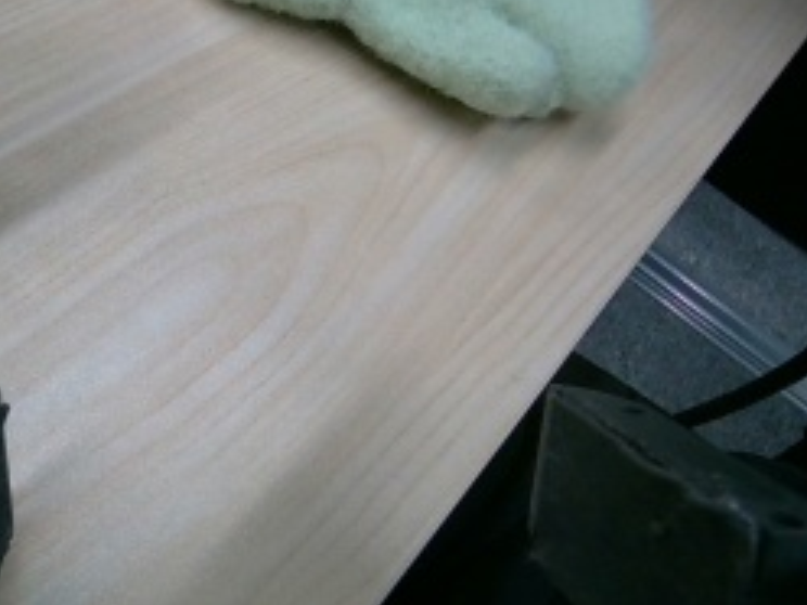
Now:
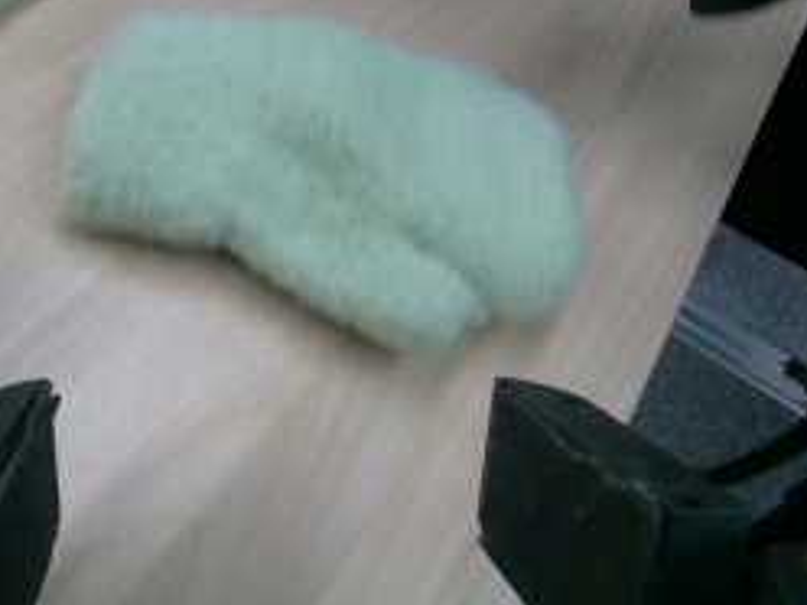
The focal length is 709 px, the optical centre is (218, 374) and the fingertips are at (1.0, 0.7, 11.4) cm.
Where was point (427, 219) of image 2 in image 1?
[519, 0]
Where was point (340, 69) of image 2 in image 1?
out of view
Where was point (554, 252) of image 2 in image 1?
[625, 47]
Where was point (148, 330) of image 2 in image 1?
[269, 78]
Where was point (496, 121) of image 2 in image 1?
out of view
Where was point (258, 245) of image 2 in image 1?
[371, 14]
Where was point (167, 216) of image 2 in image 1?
out of view
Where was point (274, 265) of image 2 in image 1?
[383, 33]
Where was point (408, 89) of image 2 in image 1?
out of view
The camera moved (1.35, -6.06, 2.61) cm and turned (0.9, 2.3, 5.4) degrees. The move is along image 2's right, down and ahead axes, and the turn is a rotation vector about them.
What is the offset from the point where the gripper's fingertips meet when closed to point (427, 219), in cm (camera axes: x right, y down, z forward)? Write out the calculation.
Match in image 1: (519, 0)
Lens distortion: small
Without the rotation = (519, 0) rotated by (-0.9, -2.3, -5.4) degrees = (449, -5)
Disparity in y = -5 - 219 = -224 px
Pixels from centre = -5 - 374 = -379 px
Depth = (focal length * move down - pixels from centre * move ahead) / disparity = (709 * (-6.06) - (-379) * 2.61) / (-224) = (-4296.54 - (-989.19)) / (-224) = -3307.35 / (-224) = 14.8 cm
Right of the camera = (x - centre x) * depth / focal length = (427 - 218) * 14.8 / 709 = 4.4 cm
Down from the camera = (y - centre y) * depth / focal length = (219 - 374) * 14.8 / 709 = -3.2 cm
Offset = (right, down, depth) - fingertips = (4.4, -3.2, 14.8) - (1.0, 0.7, 11.4) = (3.4, -3.9, 3.4) cm
Between the fingers? no
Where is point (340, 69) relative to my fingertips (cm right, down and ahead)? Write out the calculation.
Match in image 1: out of view, so can't triangulate
Depth: about 15.5 cm
Right of the camera = (x - centre x) * depth / focal length = (340 - 218) * 15.5 / 709 = 2.7 cm
Down from the camera = (y - centre y) * depth / focal length = (69 - 374) * 15.5 / 709 = -6.7 cm
Offset = (right, down, depth) - fingertips = (2.7, -6.7, 15.5) - (1.0, 0.7, 11.4) = (1.7, -7.4, 4.1) cm
Between the fingers? no
